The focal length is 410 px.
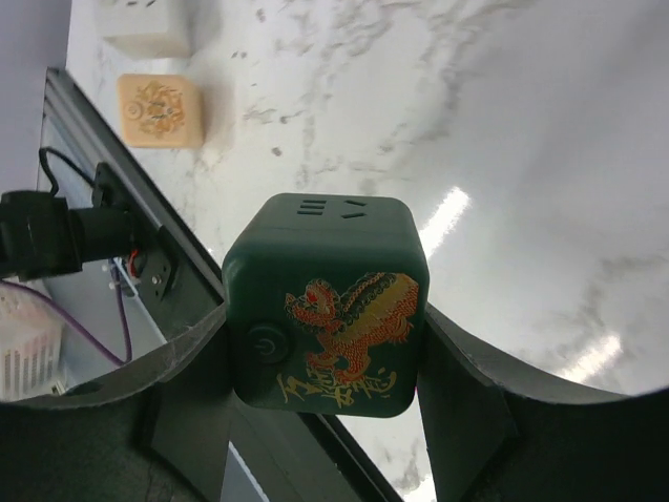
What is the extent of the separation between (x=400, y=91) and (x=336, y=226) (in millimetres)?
165

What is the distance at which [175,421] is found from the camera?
3.21 inches

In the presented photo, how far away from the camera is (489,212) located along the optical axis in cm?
23.1

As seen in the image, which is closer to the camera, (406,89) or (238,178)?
(406,89)

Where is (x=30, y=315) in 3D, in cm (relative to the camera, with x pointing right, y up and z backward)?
(-51.8, -11.0, -69.0)

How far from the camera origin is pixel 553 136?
205 mm

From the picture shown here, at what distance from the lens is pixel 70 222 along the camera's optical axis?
1.402ft

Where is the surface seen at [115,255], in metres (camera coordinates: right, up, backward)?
(-0.256, -0.005, -0.475)

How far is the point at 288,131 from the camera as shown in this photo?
318 mm

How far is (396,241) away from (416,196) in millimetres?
151

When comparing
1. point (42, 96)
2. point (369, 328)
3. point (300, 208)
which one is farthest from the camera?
point (42, 96)

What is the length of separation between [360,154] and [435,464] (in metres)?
0.208

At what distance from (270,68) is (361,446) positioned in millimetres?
306

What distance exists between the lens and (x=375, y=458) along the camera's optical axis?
0.316m

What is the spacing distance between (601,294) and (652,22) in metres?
0.122

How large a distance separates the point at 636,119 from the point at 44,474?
0.234 meters

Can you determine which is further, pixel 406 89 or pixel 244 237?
pixel 406 89

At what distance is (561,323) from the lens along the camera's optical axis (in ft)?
0.711

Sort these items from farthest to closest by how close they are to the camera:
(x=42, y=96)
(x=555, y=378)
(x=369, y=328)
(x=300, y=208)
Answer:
(x=42, y=96) → (x=300, y=208) → (x=369, y=328) → (x=555, y=378)

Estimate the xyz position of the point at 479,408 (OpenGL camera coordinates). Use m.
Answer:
(0.028, -0.030, -0.079)

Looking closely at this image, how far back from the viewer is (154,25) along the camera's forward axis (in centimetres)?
32.1

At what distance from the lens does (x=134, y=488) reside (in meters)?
0.068

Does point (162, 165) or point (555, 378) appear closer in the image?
point (555, 378)
